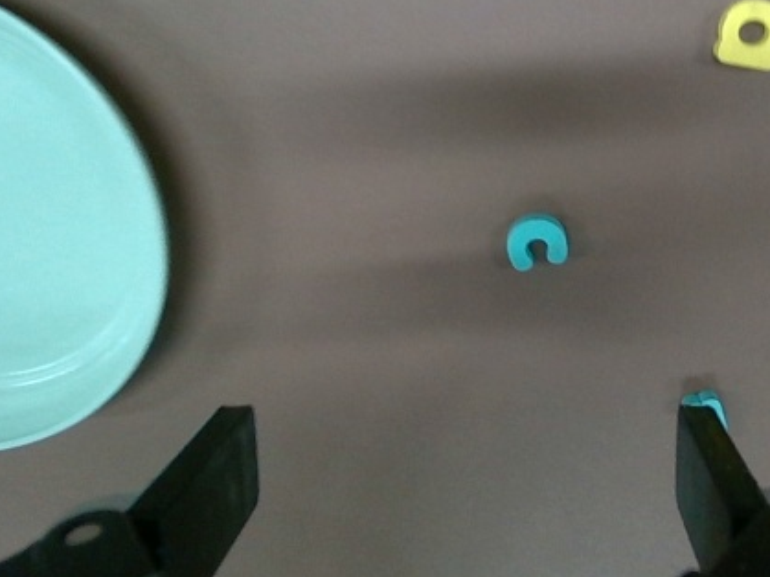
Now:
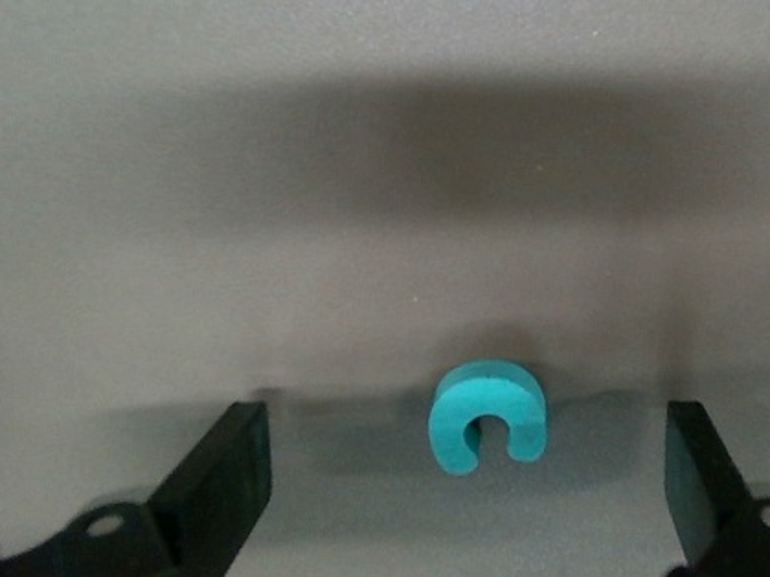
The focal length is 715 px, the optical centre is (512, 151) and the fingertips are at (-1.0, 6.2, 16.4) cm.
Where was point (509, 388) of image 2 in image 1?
[547, 225]
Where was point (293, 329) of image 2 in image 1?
[436, 198]
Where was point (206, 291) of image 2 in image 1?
[393, 179]
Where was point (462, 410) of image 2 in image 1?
[523, 237]
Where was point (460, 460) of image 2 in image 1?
[523, 263]
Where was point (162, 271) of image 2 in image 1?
[370, 169]
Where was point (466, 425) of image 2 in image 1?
[526, 245]
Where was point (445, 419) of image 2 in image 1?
[515, 243]
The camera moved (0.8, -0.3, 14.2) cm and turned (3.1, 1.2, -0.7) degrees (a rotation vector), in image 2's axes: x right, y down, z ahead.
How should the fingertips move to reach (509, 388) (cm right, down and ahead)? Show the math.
Match in image 1: (547, 225)
Lens distortion: small
Without the rotation = (547, 225) rotated by (-3.1, -1.2, 0.7) degrees = (531, 265)
Shift in y = 265 - 388 = -123 px
Pixels from centre = 265 - 151 = 114 px
Depth = (focal length × move down - pixels from centre × move ahead) / shift = (715 × (-0.3) - 114 × 14.2) / (-123) = (-214.5 - 1618.8) / (-123) = -1833.3 / (-123) = 14.9 cm
Right of the camera = (x - centre x) × depth / focal length = (509 - 512) × 14.9 / 715 = -0.1 cm
Down from the camera = (y - centre y) × depth / focal length = (388 - 151) × 14.9 / 715 = 4.9 cm
Offset = (right, down, depth) - fingertips = (-0.1, 4.9, 14.9) - (-1.0, 6.2, 16.4) = (0.9, -1.3, -1.5) cm
Would the fingertips close on that exact spot? maybe
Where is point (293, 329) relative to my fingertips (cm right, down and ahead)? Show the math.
Match in image 1: (436, 198)
Lens distortion: small
Without the rotation = (436, 198) rotated by (-3.1, -1.2, 0.7) degrees = (420, 236)
Shift in x = 420 - 293 = 127 px
Pixels from centre = 420 - 512 = -92 px
Depth = (focal length × move right - pixels from centre × move ahead) / shift = (715 × 0.8 - (-92) × 14.2) / 127 = (572 - (-1306.4)) / 127 = 1878.4 / 127 = 14.8 cm
Right of the camera = (x - centre x) × depth / focal length = (293 - 512) × 14.8 / 715 = -4.5 cm
Down from the camera = (y - centre y) × depth / focal length = (329 - 151) × 14.8 / 715 = 3.7 cm
Offset = (right, down, depth) - fingertips = (-4.5, 3.7, 14.8) - (-1.0, 6.2, 16.4) = (-3.5, -2.5, -1.6) cm
Would the fingertips close on that exact spot? no
